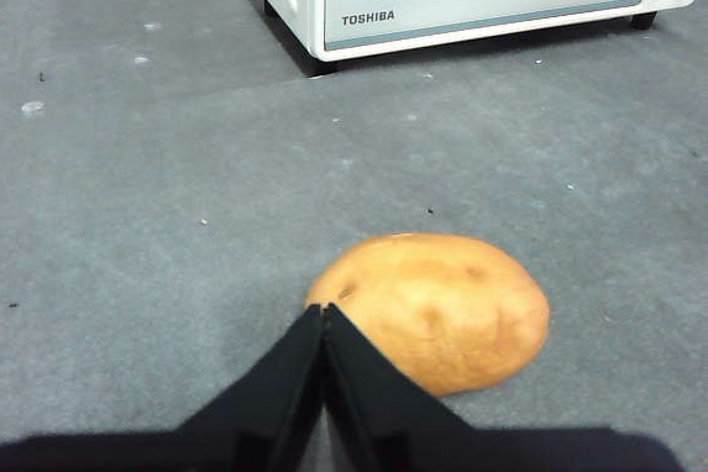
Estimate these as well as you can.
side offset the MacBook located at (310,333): Not in the image.
